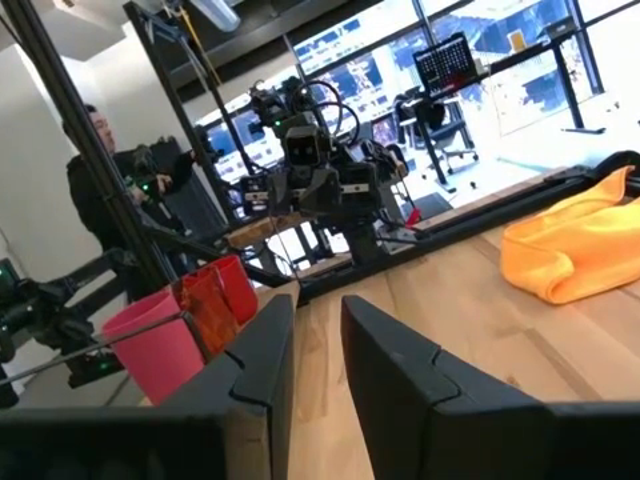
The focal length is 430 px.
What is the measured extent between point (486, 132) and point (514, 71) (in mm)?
621

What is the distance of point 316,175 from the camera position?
55.9 centimetres

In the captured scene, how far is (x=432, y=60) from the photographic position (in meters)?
4.023

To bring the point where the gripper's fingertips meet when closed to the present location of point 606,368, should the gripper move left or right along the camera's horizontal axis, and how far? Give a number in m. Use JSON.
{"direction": "right", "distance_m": 0.227}

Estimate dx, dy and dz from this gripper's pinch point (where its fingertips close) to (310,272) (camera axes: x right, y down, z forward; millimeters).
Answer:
(-23, 46, 750)

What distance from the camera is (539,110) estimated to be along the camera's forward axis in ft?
14.748

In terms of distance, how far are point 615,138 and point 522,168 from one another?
77.2cm

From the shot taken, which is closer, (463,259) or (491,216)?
(463,259)

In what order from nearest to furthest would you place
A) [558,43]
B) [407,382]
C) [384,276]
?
[407,382], [384,276], [558,43]

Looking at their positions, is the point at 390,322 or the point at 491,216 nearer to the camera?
the point at 390,322

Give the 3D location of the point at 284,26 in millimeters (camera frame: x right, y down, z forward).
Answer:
(-356, -2117, 4248)

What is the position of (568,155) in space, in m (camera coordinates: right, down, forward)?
(2.215, -0.759, 4.039)

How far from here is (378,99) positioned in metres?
4.393

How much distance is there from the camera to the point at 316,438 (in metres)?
0.418

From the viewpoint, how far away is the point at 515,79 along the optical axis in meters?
4.410

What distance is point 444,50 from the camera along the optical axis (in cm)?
399.1

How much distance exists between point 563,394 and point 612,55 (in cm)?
514.8

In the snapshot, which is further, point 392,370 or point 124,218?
point 124,218

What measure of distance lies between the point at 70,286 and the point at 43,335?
10.6 cm

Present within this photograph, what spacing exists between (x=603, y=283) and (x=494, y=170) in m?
4.325

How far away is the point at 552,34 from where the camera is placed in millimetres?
4266

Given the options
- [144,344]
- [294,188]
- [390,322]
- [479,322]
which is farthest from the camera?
[294,188]

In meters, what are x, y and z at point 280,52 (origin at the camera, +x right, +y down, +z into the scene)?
(-0.407, -1.906, 4.371)

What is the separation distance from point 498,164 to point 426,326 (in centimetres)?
443.3

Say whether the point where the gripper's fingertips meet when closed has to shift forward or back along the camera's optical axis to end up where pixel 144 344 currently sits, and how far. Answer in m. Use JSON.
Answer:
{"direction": "forward", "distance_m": 0.287}

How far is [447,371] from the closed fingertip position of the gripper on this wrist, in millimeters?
43

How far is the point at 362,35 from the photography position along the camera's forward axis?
4.259 m
